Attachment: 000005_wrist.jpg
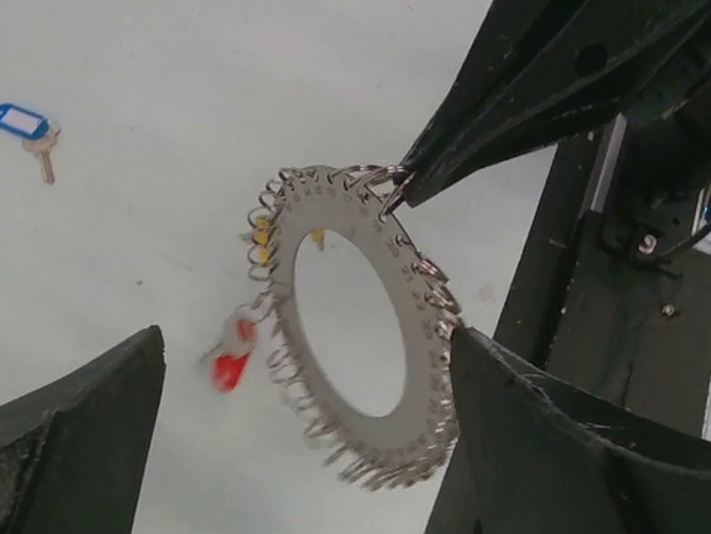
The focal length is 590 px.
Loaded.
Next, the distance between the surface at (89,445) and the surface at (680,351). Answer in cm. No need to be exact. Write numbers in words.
forty-seven centimetres

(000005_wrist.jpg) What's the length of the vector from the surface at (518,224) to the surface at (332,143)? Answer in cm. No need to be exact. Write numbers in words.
seventeen centimetres

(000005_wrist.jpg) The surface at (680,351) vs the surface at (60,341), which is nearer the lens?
the surface at (60,341)

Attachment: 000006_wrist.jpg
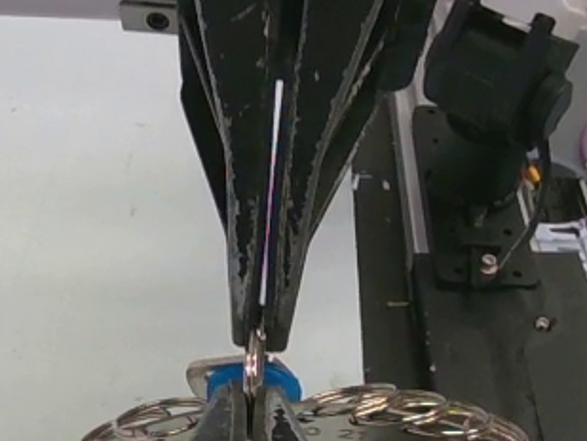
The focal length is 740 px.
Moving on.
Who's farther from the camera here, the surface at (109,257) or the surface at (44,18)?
the surface at (44,18)

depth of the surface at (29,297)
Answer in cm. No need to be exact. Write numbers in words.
forty-eight centimetres

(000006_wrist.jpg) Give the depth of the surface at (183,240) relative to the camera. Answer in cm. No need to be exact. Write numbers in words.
fifty-three centimetres

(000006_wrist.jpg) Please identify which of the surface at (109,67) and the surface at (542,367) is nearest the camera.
the surface at (542,367)

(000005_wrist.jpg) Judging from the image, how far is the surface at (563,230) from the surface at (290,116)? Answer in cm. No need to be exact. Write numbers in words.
twenty-five centimetres

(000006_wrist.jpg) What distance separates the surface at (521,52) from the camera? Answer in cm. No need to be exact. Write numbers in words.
forty-six centimetres

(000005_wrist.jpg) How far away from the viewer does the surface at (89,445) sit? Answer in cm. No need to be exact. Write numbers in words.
ten centimetres

